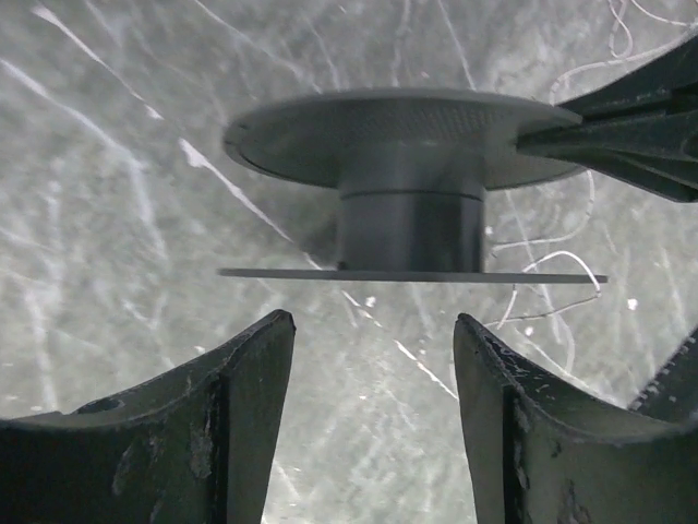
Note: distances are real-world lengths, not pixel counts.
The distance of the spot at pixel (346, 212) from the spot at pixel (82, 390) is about 23.7 cm.
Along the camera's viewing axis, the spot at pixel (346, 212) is 23.8 cm out.
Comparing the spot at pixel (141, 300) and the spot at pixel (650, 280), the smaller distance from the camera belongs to the spot at pixel (141, 300).
